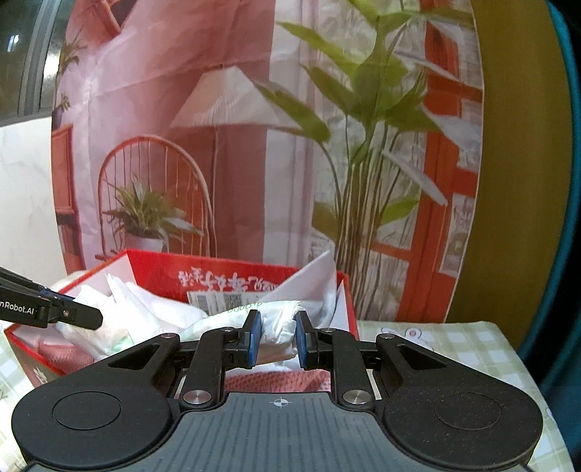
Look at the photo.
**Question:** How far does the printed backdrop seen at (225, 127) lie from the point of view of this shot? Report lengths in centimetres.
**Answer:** 47.8 centimetres from the camera.

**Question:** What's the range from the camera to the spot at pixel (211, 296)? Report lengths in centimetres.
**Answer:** Its depth is about 34.2 centimetres.

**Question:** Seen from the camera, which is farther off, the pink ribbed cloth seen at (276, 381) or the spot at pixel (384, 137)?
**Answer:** I think the spot at pixel (384, 137).

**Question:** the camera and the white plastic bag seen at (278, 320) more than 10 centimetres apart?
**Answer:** Yes

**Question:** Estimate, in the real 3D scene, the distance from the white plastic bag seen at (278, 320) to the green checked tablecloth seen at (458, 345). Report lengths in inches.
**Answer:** 15.2 inches

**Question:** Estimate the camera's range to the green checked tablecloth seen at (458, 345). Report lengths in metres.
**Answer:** The camera is 0.352 metres from the green checked tablecloth seen at (458, 345).

